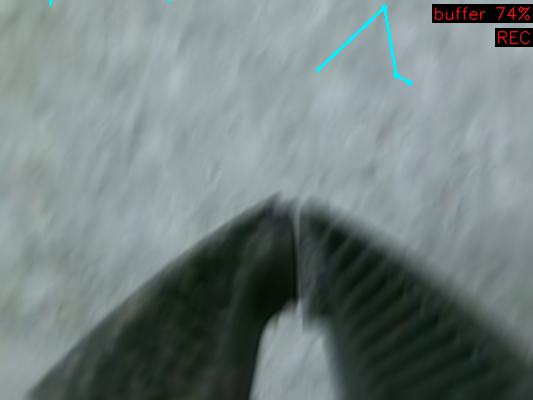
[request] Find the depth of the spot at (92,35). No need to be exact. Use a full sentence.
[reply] Along the camera's viewing axis, the spot at (92,35) is 21 centimetres out.
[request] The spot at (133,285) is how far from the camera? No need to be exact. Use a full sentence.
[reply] The range from the camera to the spot at (133,285) is 20 centimetres.
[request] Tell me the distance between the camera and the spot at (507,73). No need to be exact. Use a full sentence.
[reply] The distance from the camera to the spot at (507,73) is 22 centimetres.
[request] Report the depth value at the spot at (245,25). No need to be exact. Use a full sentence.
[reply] The spot at (245,25) appears at a camera distance of 22 centimetres.
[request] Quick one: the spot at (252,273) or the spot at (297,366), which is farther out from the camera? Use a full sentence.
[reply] In this photo, of the spot at (297,366) and the spot at (252,273), the more distant one is the spot at (297,366).
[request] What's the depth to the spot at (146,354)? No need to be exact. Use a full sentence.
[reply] The distance from the camera to the spot at (146,354) comes out to 10 centimetres.
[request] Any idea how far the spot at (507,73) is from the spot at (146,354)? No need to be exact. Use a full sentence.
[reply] The distance separating the spot at (507,73) and the spot at (146,354) is roughly 16 centimetres.
